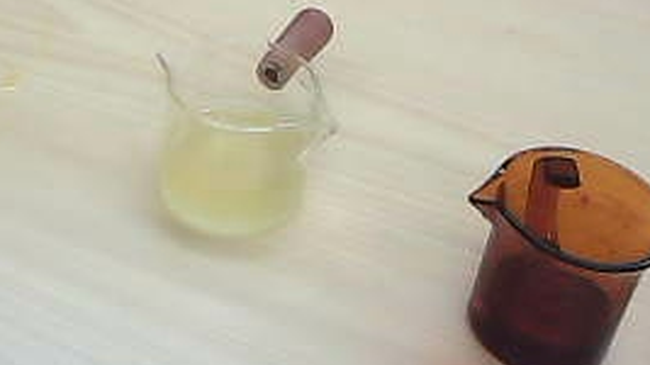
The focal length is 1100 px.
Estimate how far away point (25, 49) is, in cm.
51.6
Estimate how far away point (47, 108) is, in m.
0.48
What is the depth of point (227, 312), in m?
0.40
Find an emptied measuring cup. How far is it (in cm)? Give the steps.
Pixel: (580, 222)
Edge pixels: (492, 349), (609, 161)
Size in pixels = √((609 − 492)² + (349 − 161)²) = 221 px
Physical size ≈ 7.8 cm
Distance from the camera = focal length × physical size ÷ size in pixels = 1100 × 7.8 ÷ 221 = 38.8 cm
